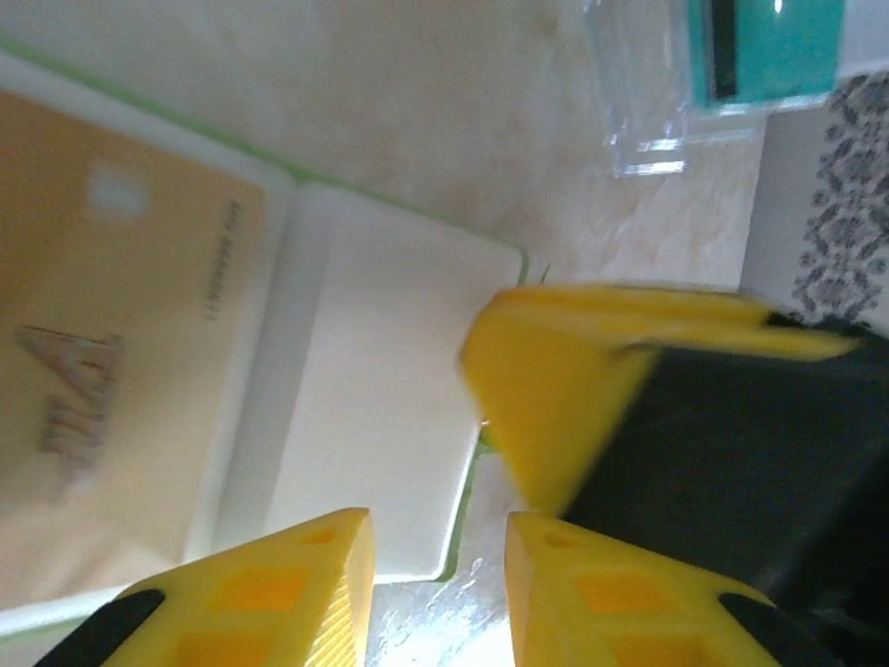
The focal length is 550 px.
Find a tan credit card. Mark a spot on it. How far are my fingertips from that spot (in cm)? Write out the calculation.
Where the fingertips would meet: pixel (440, 537), depth ≈ 9.4 cm
Tan credit card: pixel (131, 239), depth ≈ 9.8 cm
Ahead = object depth − fingertip depth = 9.8 − 9.4 = 0.4 cm
Right of the fingertips ≈ -5.6 cm
Down from the fingertips ≈ -5.2 cm
Total distance = √(ahead² + right² + down²) = √(0.4² + (-5.6)² + (-5.2)²) = 7.7 cm
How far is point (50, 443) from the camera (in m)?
0.095
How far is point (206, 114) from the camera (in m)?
0.111
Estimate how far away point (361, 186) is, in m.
0.146
